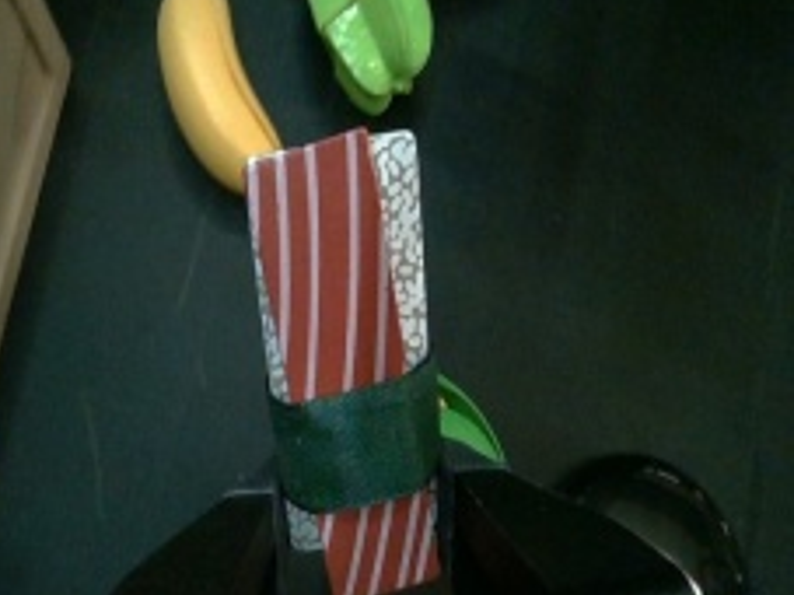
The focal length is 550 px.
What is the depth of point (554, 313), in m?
0.273
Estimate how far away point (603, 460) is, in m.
0.259
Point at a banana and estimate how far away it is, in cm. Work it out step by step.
Pixel: (215, 103)
Edges: (167, 95), (243, 68)
Span in pixels = √((243 − 167)² + (95 − 68)²) = 81 px
True span ≈ 3.4 cm
Depth = focal length × true span / span in pixels = 550 × 3.4 / 81 = 23.1 cm
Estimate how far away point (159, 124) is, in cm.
26.5
